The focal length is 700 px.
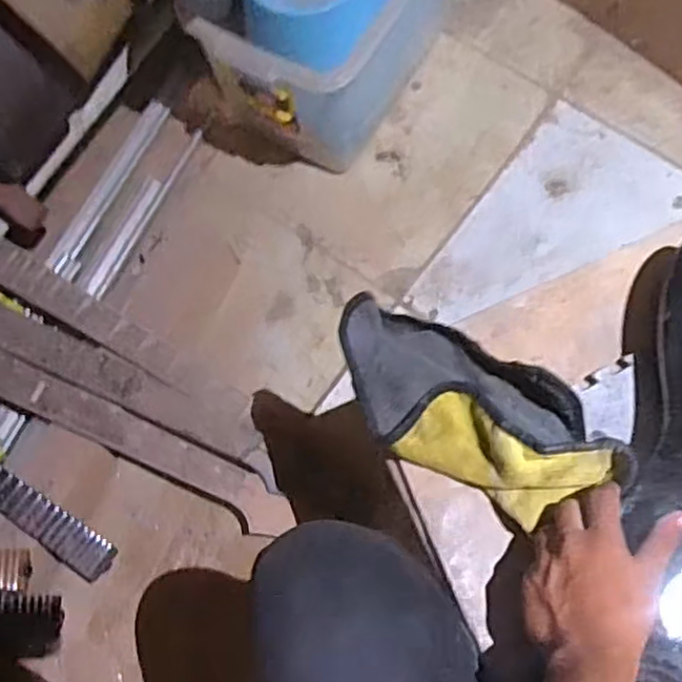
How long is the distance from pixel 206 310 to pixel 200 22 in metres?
0.352

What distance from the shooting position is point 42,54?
0.994 meters

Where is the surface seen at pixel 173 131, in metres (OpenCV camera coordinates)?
(-0.277, -0.312, 1.241)

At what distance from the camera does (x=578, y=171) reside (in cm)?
116.7

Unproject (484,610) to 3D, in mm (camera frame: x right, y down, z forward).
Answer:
(122, 232, 564)

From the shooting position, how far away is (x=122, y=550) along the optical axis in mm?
957

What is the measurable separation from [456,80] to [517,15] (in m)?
0.134

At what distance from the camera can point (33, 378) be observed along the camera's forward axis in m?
1.004

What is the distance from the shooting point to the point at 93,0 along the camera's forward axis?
3.308 ft

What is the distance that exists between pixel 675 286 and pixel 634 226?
1.779 ft

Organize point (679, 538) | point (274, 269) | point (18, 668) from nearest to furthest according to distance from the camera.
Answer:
point (679, 538) < point (18, 668) < point (274, 269)

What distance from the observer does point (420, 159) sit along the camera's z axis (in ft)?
3.929

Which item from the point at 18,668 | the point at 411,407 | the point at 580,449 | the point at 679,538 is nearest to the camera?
the point at 679,538

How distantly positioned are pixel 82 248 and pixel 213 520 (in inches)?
18.19

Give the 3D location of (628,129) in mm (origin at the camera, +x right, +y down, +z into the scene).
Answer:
(423, -286, 1182)

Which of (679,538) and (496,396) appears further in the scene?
(496,396)

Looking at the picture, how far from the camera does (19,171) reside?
107.5 centimetres

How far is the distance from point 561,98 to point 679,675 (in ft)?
3.072

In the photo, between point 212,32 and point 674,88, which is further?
point 674,88

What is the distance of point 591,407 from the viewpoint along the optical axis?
2.015ft

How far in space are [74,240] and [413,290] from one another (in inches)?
20.43

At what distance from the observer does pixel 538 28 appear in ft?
4.088

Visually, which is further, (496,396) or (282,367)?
(282,367)
